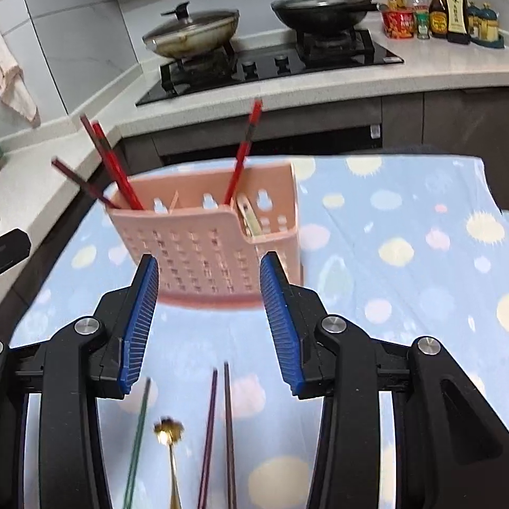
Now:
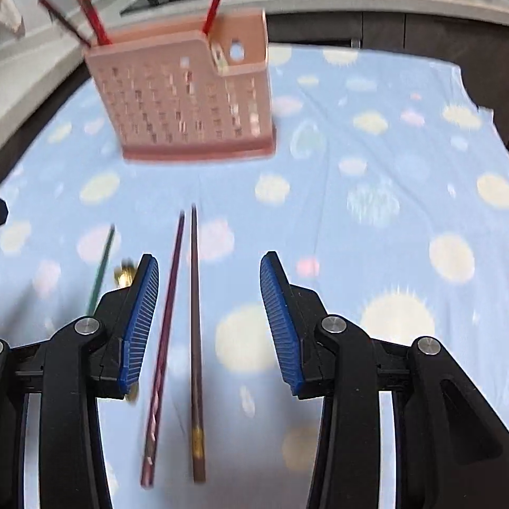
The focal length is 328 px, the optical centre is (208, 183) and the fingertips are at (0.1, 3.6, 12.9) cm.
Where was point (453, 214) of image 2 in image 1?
[472, 351]
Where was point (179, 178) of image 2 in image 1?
[210, 328]
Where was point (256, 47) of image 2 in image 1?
[284, 197]
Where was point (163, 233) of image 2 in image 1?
[198, 387]
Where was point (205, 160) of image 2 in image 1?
[234, 307]
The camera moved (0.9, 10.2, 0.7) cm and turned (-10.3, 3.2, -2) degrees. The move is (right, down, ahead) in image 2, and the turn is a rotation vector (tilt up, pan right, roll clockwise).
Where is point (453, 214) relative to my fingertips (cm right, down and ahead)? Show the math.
In image 1: (472, 351)
Lens distortion: too large to triangulate
Estimated depth: about 24.5 cm
Right of the camera: about 23.2 cm
Down from the camera: about 2.9 cm
From the fingertips = (right, down, depth) - fingertips = (23.2, 2.9, 24.5) - (0.1, 3.6, 12.9) = (23.1, -0.7, 11.6) cm
Between the fingers? no
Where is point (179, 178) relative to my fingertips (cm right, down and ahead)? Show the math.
In image 1: (210, 328)
Lens distortion: too large to triangulate
Estimated depth: about 35.3 cm
Right of the camera = (x - centre x) * depth / focal length = (179 - 208) * 35.3 / 328 = -3.1 cm
Down from the camera = (y - centre y) * depth / focal length = (178 - 183) * 35.3 / 328 = -0.5 cm
From the fingertips = (right, down, depth) - fingertips = (-3.1, -0.5, 35.3) - (0.1, 3.6, 12.9) = (-3.2, -4.1, 22.4) cm
Between the fingers? no
